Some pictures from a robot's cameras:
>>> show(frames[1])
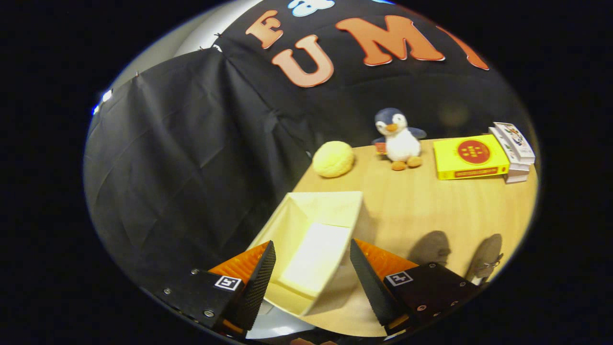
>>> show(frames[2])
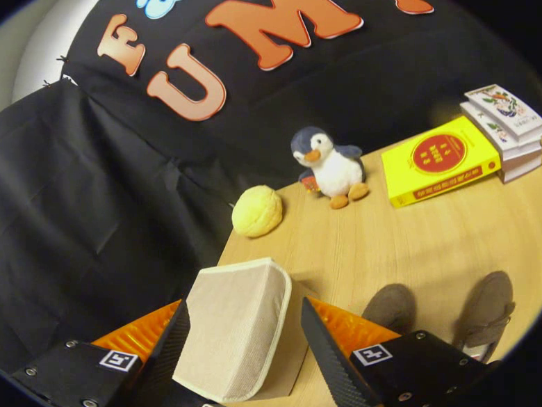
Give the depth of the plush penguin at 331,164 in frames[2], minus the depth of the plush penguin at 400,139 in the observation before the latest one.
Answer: 85 mm
